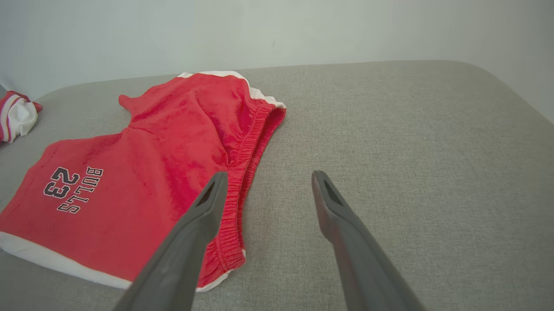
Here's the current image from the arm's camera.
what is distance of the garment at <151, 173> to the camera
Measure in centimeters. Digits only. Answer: 23.2
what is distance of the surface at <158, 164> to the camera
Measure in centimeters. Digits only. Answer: 23.2
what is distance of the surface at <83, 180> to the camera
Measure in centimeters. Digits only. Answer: 24.2
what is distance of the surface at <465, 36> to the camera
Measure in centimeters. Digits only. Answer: 46.7
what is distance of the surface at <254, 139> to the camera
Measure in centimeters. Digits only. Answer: 22.9
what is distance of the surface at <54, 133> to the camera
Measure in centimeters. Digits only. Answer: 32.7
